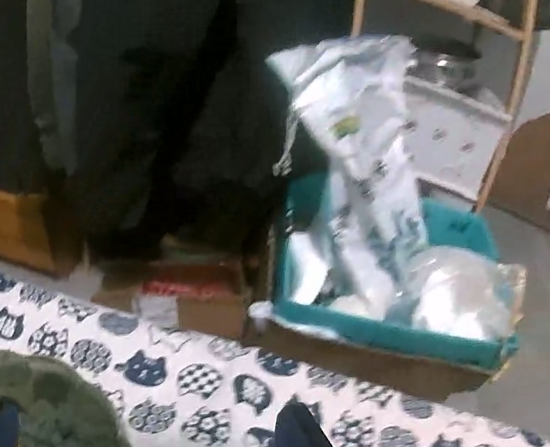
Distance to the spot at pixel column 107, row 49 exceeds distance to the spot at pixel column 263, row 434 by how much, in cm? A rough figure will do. around 10 cm
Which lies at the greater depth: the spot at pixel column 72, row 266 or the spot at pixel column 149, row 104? the spot at pixel column 72, row 266
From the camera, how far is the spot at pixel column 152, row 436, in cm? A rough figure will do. around 31 cm
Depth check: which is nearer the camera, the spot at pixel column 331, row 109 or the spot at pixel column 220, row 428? the spot at pixel column 220, row 428
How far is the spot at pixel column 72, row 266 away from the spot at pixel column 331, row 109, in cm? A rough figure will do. around 70 cm
